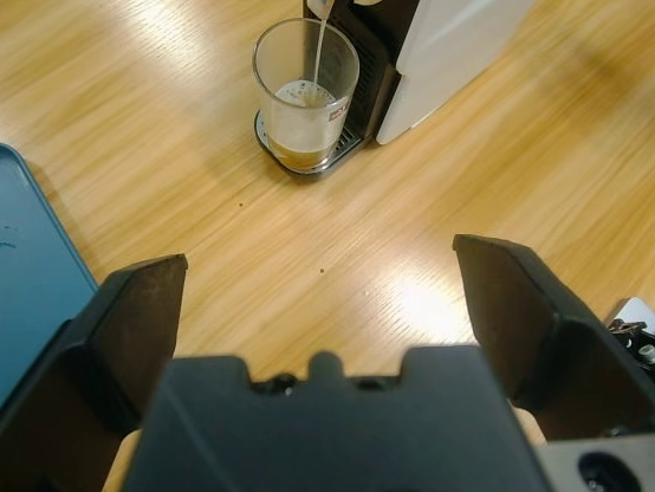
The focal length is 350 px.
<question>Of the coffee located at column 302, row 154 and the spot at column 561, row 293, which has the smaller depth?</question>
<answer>That's the spot at column 561, row 293.</answer>
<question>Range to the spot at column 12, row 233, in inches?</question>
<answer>It's 11.5 inches away.</answer>
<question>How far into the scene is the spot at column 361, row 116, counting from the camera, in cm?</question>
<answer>31.5 centimeters or so.</answer>
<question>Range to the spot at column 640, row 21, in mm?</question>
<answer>Depth: 467 millimeters.</answer>
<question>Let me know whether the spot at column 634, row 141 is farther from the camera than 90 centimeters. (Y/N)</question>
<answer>N.</answer>
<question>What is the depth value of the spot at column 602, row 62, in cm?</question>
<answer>Its depth is about 43.6 centimeters.</answer>
